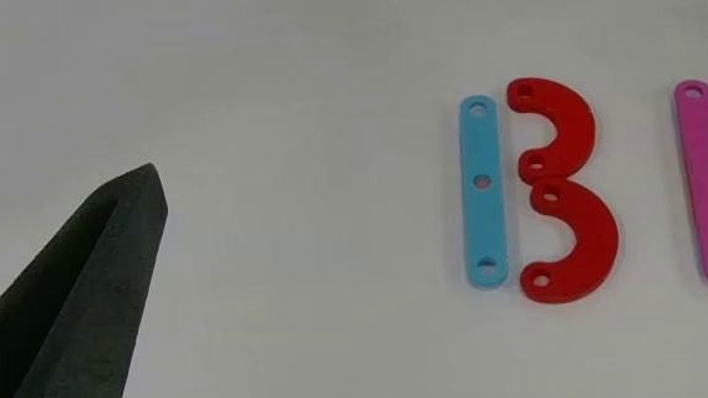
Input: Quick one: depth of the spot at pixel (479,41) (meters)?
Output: 0.472 meters.
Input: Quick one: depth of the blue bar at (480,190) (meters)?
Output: 0.393 meters.
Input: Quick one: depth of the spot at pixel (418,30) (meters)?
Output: 0.486 meters.
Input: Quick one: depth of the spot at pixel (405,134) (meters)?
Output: 0.438 meters.
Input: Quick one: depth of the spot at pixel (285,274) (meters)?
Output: 0.398 meters.
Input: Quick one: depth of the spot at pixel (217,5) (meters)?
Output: 0.532 meters.
